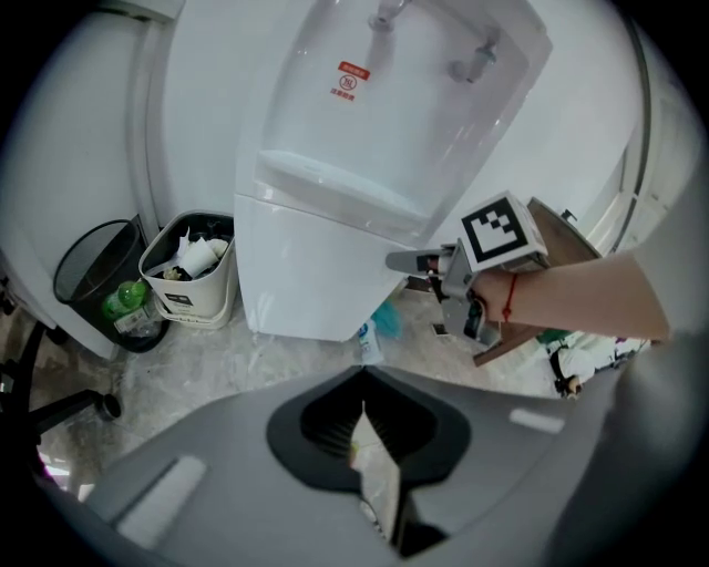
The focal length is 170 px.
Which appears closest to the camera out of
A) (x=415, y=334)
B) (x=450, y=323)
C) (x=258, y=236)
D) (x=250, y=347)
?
(x=450, y=323)

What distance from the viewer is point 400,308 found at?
75.1cm

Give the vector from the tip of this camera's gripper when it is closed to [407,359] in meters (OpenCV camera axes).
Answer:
(0.178, 0.228, 0.470)

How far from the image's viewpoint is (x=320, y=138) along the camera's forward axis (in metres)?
0.158

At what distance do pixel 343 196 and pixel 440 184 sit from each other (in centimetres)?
14.6

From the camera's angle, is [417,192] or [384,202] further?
[417,192]

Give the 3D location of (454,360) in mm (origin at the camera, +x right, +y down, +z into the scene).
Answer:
(450, 353, 670)

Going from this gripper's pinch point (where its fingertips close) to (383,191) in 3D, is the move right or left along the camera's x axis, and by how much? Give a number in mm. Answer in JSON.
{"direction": "right", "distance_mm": 28}

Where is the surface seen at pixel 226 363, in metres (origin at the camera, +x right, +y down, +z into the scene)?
(-0.336, 0.205, 0.341)

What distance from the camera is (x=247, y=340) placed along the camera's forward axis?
0.404m

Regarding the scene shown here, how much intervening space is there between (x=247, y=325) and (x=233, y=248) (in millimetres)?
224

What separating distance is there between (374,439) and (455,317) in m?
0.427

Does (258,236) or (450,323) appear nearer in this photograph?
(450,323)

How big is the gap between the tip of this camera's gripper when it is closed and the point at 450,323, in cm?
13.2

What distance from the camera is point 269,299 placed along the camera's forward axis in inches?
12.61

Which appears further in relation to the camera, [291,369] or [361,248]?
[291,369]

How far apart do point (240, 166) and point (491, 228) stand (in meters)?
0.276

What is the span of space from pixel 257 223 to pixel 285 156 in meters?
0.095

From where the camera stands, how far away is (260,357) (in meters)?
0.394

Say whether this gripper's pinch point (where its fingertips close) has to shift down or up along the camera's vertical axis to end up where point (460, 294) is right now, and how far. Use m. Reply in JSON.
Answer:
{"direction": "up", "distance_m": 0.043}

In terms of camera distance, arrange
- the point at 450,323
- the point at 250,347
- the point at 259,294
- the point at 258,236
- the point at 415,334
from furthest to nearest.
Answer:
the point at 415,334 → the point at 250,347 → the point at 259,294 → the point at 258,236 → the point at 450,323

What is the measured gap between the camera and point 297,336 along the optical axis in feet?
1.463

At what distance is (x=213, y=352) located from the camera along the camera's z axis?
34.1 cm

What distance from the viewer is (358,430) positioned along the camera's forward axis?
360mm

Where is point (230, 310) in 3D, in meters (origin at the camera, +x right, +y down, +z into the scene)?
(-0.352, 0.074, 0.399)

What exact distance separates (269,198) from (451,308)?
257mm

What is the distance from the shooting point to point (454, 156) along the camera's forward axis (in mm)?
177
